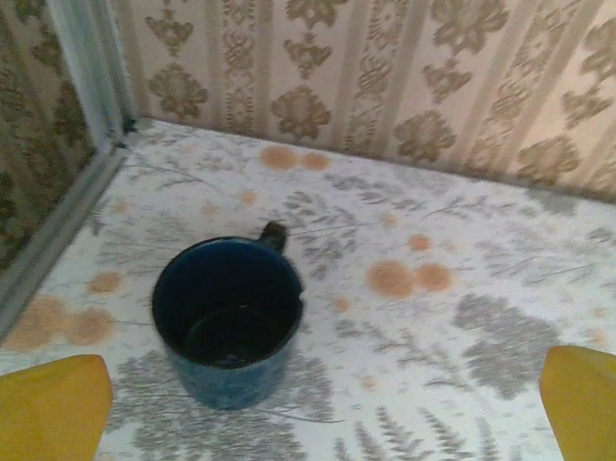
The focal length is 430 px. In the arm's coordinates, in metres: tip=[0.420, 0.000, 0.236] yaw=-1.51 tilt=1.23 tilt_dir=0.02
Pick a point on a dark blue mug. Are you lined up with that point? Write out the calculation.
Dark blue mug: at (227, 319)
Where the gripper would land if it went straight down: below the image
Offset right in the image ≈ -0.047 m
Offset up in the image ≈ 0.132 m
Image right, in the arm's axes = (cos(yaw), sin(yaw)) = (cos(-1.51), sin(-1.51)) = (0.061, -0.998)
Image up, in the arm's axes = (-sin(yaw), cos(yaw)) = (0.998, 0.061)
Move = offset right × image right + offset up × image up = -0.047 × (0.061, -0.998) + 0.132 × (0.998, 0.061) = (0.129, 0.055) m
New position = tip + move = (0.420, 0.000) + (0.129, 0.055) = (0.549, 0.055) m
Distance to move = √(0.129² + 0.055²) = 0.140 m
Lined up (within 0.02 m)? 0.140 ≥ 0.02, so no
